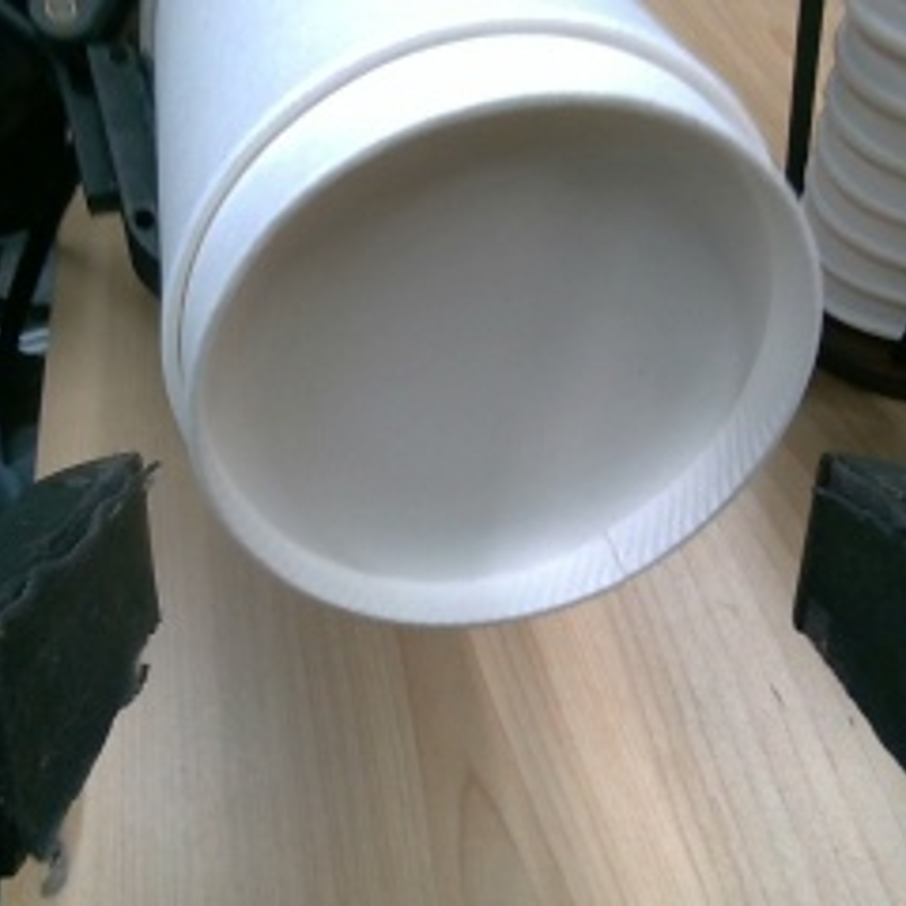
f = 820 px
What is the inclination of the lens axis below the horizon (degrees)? 53°
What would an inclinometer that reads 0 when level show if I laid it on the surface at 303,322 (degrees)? 85°
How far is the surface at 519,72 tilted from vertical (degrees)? 79°
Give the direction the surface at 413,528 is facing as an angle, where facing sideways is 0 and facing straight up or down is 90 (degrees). 26°
